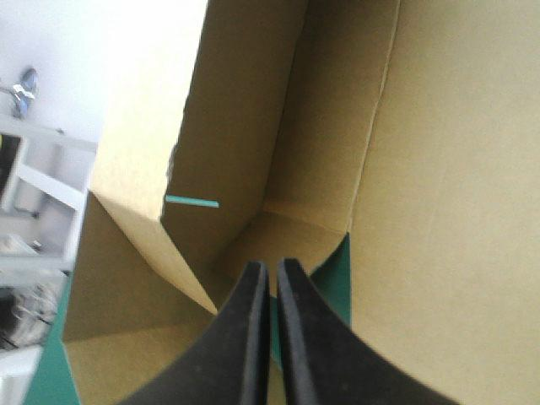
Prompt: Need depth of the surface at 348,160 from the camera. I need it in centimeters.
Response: 35.6 centimeters

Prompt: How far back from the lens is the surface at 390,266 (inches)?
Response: 12.6 inches

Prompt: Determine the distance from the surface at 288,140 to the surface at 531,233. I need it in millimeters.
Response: 211 millimeters

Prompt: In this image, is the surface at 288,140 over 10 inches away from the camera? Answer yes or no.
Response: yes

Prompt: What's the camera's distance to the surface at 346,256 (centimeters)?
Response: 34.4 centimeters

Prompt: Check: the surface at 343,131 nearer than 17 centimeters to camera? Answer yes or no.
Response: no

